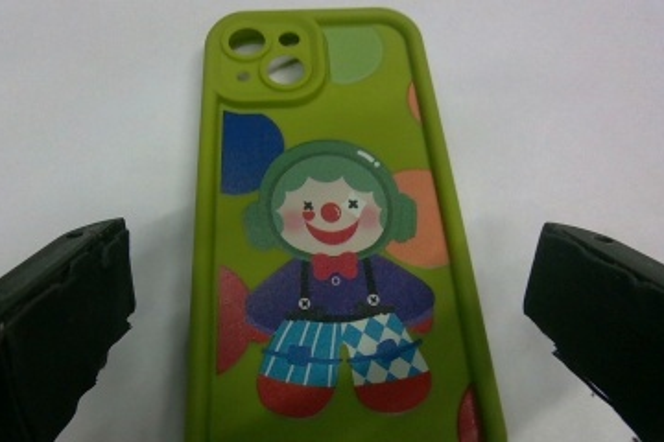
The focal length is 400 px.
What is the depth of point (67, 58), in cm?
14.9
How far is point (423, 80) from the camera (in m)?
0.131
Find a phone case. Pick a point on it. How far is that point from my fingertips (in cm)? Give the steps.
Where the fingertips would meet: pixel (328, 244), depth ≈ 11.2 cm
Phone case: pixel (342, 352), depth ≈ 10.0 cm
Forward = object depth − fingertip depth = 10.0 − 11.2 = -1.2 cm
Right of the fingertips ≈ 0.2 cm
Down from the fingertips ≈ 2.6 cm
Total distance = √(forward² + right² + down²) = √((-1.2)² + 0.2² + 2.6²) = 2.9 cm
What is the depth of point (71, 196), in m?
0.128
